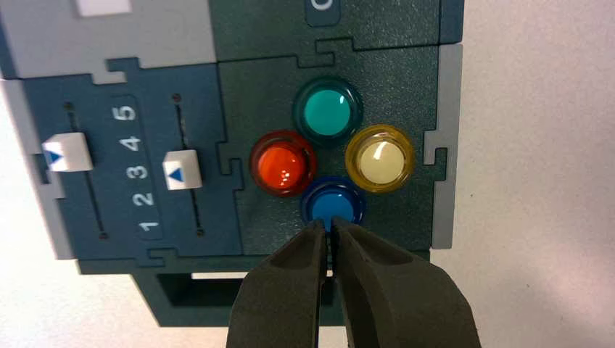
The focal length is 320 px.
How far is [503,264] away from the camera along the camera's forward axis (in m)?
0.252

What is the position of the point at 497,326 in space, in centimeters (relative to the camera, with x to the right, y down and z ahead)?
(16.4, 13.0, 26.8)

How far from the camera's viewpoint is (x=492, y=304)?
10.34 inches

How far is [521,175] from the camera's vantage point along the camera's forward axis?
23.2 centimetres

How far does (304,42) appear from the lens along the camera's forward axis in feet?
0.451

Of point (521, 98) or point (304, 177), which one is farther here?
point (521, 98)

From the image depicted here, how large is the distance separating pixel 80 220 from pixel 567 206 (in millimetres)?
327

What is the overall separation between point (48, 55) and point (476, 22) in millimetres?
246

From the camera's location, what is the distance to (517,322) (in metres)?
0.266

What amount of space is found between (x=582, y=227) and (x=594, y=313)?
0.269 ft

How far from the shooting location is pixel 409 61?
13.7cm

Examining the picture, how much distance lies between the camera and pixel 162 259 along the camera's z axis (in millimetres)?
172

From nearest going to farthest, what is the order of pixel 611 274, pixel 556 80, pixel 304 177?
pixel 304 177, pixel 556 80, pixel 611 274

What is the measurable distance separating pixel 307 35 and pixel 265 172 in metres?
0.064

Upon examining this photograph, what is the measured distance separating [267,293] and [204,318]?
0.130 m

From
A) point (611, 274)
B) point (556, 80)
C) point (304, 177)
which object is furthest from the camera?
point (611, 274)

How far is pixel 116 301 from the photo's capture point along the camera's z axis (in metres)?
0.287

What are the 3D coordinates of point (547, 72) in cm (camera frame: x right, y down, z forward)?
(16.4, -7.0, 21.2)

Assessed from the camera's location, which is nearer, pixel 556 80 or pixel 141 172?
pixel 141 172

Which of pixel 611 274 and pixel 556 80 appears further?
pixel 611 274

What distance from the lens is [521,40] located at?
0.207m

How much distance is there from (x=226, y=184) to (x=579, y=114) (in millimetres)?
243

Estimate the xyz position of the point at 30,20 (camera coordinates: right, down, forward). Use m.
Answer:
(-0.127, -0.071, 0.143)
